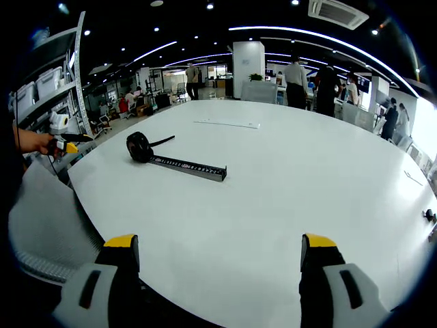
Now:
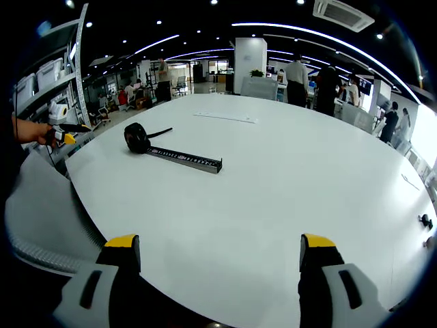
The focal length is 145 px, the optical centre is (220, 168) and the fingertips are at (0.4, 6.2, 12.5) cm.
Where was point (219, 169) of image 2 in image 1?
[223, 177]
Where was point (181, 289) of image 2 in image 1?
[184, 292]
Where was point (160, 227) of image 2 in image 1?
[164, 234]
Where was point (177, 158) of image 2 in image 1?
[181, 166]
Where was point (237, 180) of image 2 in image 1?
[242, 187]
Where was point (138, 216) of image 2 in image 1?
[142, 225]
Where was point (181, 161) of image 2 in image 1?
[185, 170]
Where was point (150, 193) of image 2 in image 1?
[154, 203]
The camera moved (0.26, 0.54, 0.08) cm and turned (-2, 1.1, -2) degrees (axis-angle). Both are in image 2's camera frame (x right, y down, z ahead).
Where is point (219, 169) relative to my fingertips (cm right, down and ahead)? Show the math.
In image 1: (223, 177)
Lens distortion: small
With the camera's turn undone = (223, 177) rotated by (2, -1.1, 2) degrees = (220, 172)
Shift in y = 172 − 169 = 3 px, too small to triangulate
Estimated depth ≈ 31.4 cm
Right of the camera ≈ -0.4 cm
Down from the camera ≈ 0.2 cm
Offset = (right, down, depth) − fingertips = (-0.4, 0.2, 31.4) − (0.4, 6.2, 12.5) = (-0.8, -6.0, 18.9) cm
If I closed now, would that point be between the fingertips? no
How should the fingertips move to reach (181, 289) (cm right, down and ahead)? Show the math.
In image 1: (184, 292)
Lens distortion: too large to triangulate
Estimated depth ≈ 13.2 cm
Right of the camera ≈ -5.0 cm
Down from the camera ≈ 15.4 cm
Offset = (right, down, depth) − fingertips = (-5.0, 15.4, 13.2) − (0.4, 6.2, 12.5) = (-5.4, 9.2, 0.7) cm
If I closed now, would that point be between the fingertips? no
